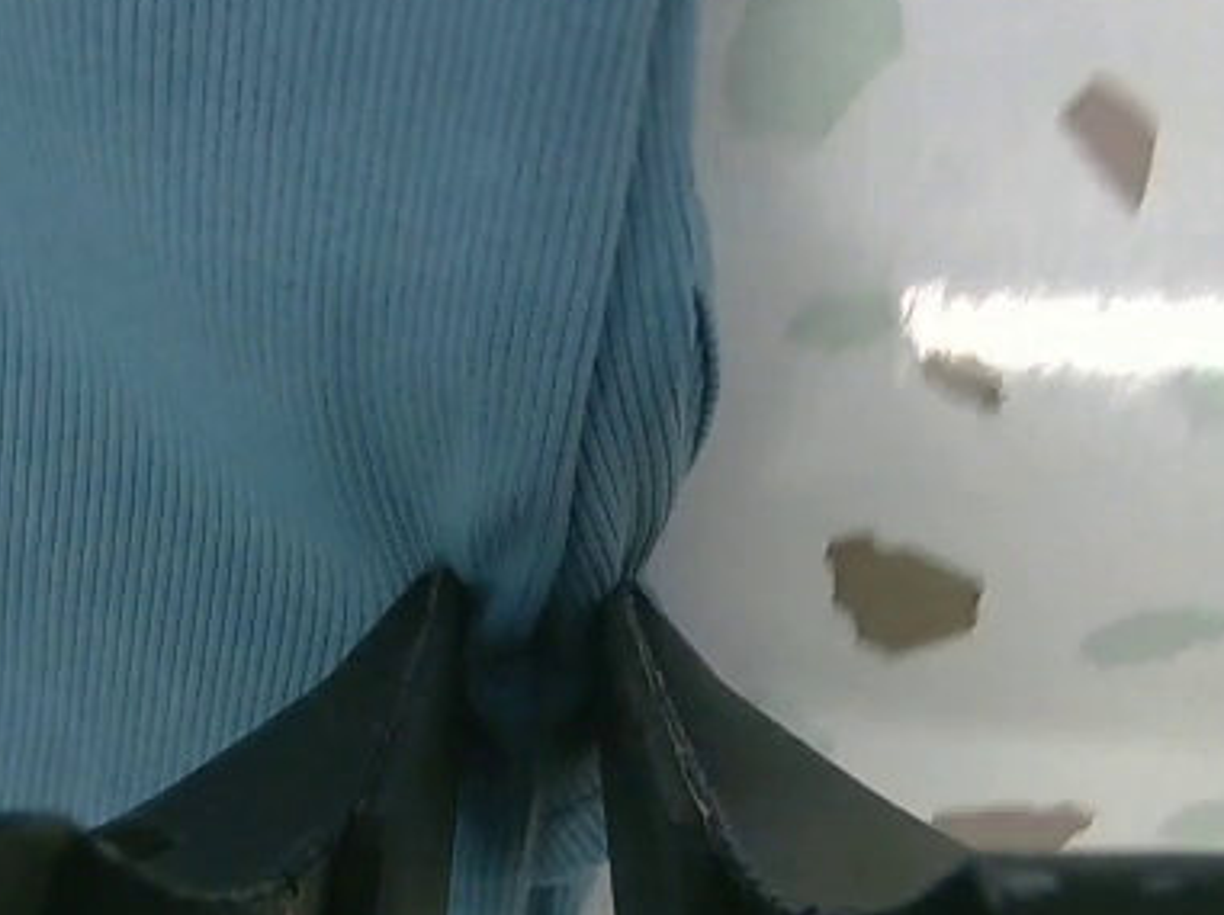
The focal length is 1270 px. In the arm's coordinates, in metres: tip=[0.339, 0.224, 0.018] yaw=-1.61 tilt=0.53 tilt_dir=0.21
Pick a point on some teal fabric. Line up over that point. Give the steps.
Teal fabric: at (97, 216)
Spot straight below the gripper: (527, 611)
Error right in the picture ≈ -0.045 m
Error up in the picture ≈ 0.046 m
Picture right, in the arm's axes = (cos(yaw), sin(yaw)) = (cos(-1.61), sin(-1.61)) = (-0.039, -0.999)
Picture up, in the arm's axes = (-sin(yaw), cos(yaw)) = (0.999, -0.039)
Move = error right × picture right + error up × picture up = -0.045 × (-0.039, -0.999) + 0.046 × (0.999, -0.039) = (0.048, 0.043) m
New position = tip + move = (0.339, 0.224) + (0.048, 0.043) = (0.387, 0.267) m
Distance to move = √(0.048² + 0.043²) = 0.064 m
Lined up before the move (within 0.02 m)? 0.064 ≥ 0.02, so no
